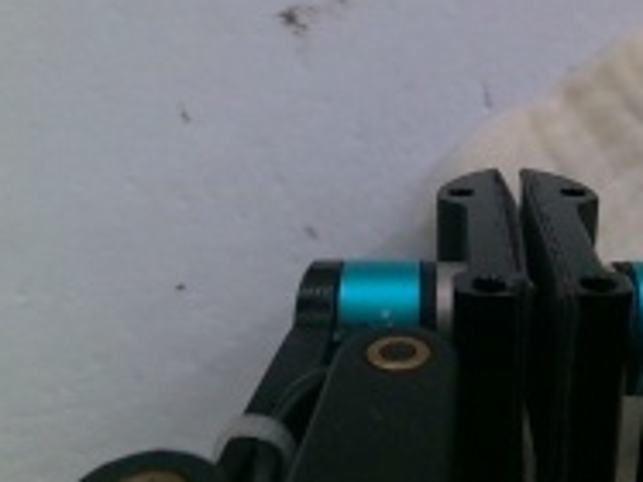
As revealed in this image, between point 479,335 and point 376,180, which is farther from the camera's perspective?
point 376,180

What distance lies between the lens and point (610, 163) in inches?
4.74

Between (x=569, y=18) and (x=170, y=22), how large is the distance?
0.245 ft

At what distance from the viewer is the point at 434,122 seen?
12.8cm

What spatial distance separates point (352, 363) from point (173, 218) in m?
0.063

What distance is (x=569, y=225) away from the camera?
83 mm

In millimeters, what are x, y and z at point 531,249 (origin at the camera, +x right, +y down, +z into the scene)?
(26, 1, 88)

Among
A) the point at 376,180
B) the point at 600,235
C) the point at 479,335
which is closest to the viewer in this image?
the point at 479,335

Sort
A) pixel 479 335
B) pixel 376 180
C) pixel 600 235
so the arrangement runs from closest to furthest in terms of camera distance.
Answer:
1. pixel 479 335
2. pixel 600 235
3. pixel 376 180

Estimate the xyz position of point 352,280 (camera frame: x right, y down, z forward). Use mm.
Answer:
(4, 4, 83)

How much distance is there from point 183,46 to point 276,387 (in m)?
0.084

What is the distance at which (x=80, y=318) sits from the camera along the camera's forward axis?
0.393 ft

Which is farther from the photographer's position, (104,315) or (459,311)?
(104,315)

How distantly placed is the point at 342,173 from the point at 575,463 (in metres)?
0.065

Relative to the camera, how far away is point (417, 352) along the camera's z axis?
7.1cm

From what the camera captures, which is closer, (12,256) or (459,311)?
(459,311)

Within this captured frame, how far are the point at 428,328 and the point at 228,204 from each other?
59 millimetres

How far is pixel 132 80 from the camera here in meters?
0.138

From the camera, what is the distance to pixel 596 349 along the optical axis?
7.2cm

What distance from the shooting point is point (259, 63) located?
13.7cm

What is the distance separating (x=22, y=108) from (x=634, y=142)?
0.349 ft

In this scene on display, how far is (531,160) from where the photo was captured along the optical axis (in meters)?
0.122

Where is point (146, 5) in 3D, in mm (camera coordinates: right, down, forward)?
(-32, -45, 145)
